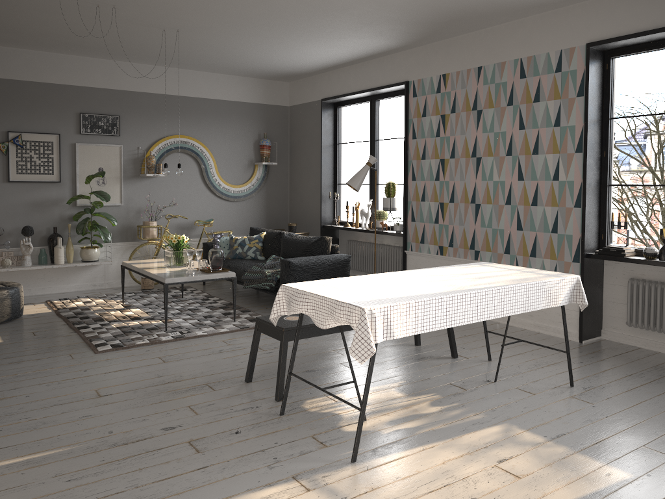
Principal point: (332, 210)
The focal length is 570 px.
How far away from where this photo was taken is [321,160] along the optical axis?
835 cm

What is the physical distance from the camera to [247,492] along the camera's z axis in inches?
102

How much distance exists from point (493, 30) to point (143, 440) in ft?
16.1

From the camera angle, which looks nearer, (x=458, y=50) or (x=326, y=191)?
(x=458, y=50)

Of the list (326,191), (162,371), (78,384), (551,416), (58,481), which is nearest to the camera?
(58,481)

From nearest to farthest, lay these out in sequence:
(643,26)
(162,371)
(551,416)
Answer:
(551,416)
(162,371)
(643,26)

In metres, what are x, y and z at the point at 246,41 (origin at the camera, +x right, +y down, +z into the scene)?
(-0.98, -1.91, 6.52)

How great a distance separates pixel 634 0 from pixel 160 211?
6123 millimetres

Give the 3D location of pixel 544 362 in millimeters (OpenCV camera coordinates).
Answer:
(1663, 1196, 4505)

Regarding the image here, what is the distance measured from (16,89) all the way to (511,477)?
6821 mm

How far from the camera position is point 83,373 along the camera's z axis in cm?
419

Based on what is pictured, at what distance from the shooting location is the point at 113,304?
6.46 meters

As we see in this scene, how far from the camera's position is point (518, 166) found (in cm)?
562

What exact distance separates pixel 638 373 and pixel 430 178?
3056mm

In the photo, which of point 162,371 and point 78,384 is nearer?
point 78,384

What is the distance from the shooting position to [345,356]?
464 centimetres

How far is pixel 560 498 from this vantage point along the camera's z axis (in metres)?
2.56

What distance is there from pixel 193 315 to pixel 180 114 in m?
3.31

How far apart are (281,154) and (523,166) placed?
4.41 metres

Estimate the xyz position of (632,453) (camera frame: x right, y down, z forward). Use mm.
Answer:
(1560, 1264, 2991)

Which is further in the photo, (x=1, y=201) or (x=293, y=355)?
(x=1, y=201)

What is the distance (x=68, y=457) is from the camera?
291 centimetres

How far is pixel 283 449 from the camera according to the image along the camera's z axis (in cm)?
300
